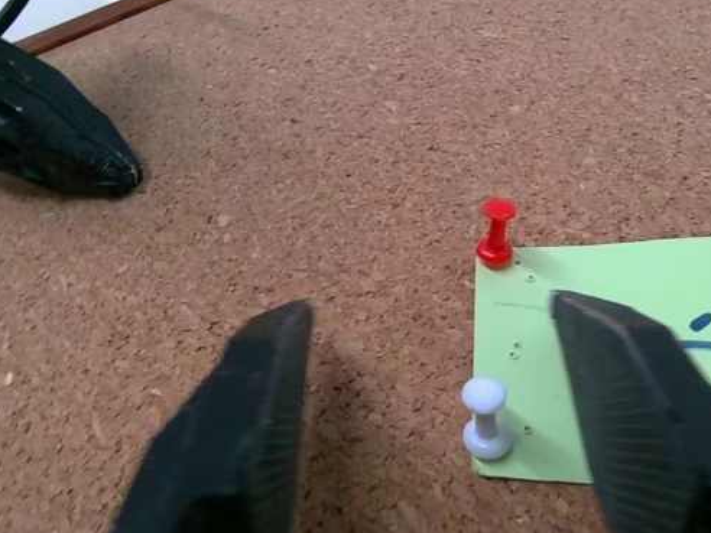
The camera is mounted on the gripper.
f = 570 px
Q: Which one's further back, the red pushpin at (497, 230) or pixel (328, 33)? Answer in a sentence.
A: Pixel (328, 33) is the farther one.
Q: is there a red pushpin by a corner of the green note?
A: Yes, a red pushpin is at the note's upper-left corner.
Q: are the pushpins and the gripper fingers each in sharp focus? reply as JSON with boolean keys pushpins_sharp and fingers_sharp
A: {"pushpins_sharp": true, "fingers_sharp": false}
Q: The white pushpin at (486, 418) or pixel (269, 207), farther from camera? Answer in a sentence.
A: Pixel (269, 207) is farther.
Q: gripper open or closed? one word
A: Open
